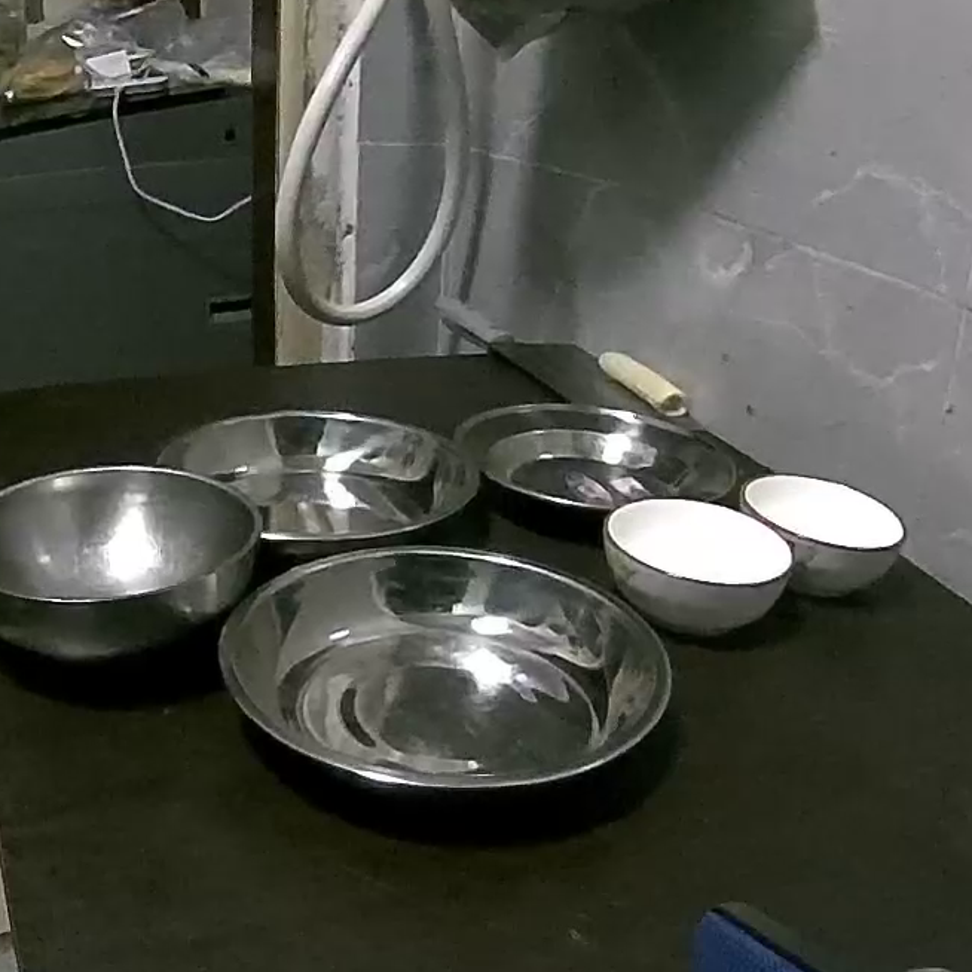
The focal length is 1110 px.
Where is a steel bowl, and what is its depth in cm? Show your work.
Position in the image: (393, 665)
Edges: (223, 669), (669, 669)
Size in the image = 669 - 223 = 446 px
True size ≈ 16.1 cm
Distance = focal length × true size / size in the image = 1110 × 16.1 / 446 = 40.1 cm
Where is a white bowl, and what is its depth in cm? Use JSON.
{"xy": [697, 592], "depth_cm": 45.3}
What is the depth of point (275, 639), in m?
0.428
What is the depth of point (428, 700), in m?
0.418
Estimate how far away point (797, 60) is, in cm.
56.0
